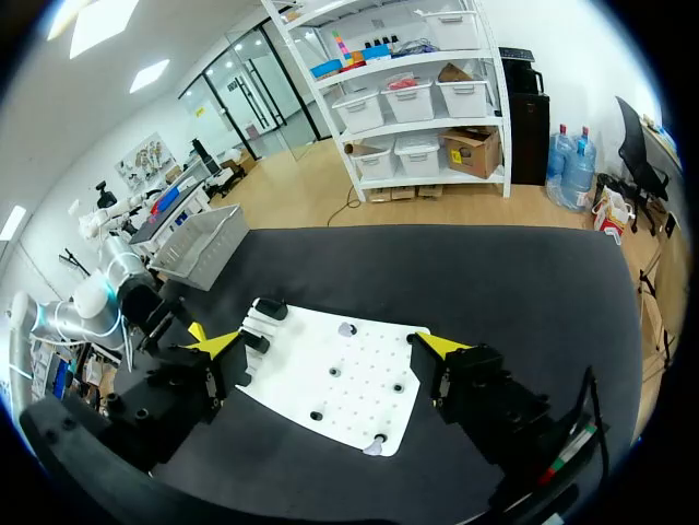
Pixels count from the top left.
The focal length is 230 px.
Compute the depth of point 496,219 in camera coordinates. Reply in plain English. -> It's 120.0 cm away.
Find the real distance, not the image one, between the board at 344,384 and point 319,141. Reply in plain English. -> Roughly 378.8 cm in a straight line.
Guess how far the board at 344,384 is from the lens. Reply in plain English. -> The board at 344,384 sits about 24.4 cm away.
